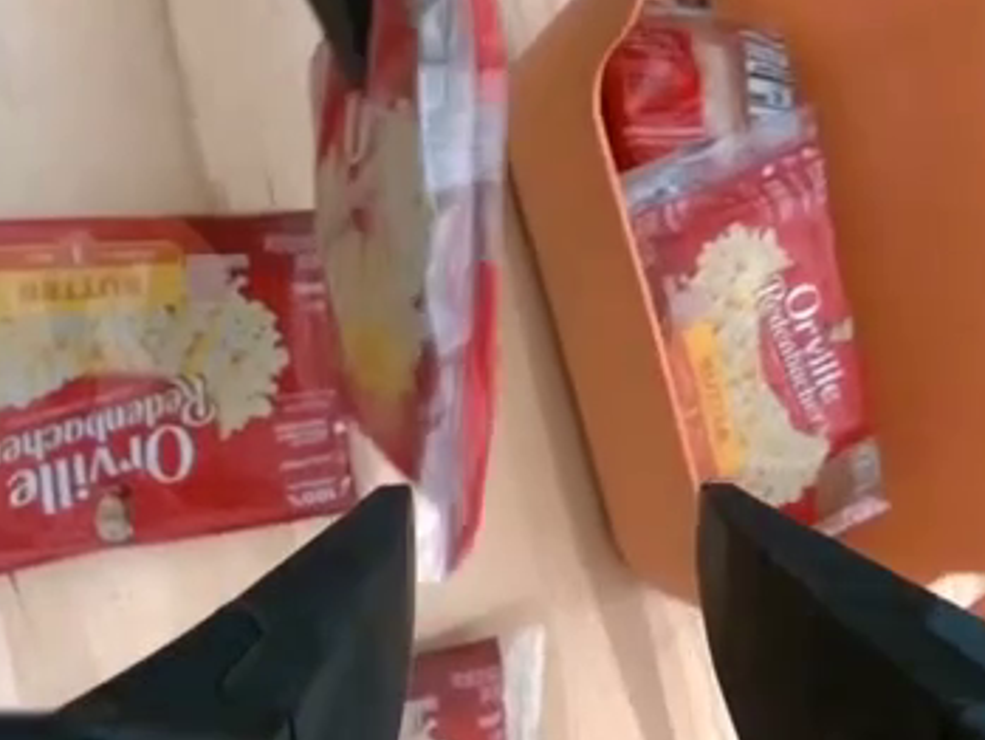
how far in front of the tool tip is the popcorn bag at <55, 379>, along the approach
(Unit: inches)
6in
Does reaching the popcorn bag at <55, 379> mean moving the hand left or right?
left
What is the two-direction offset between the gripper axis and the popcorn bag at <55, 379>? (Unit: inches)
left: 5in, then down: 2in
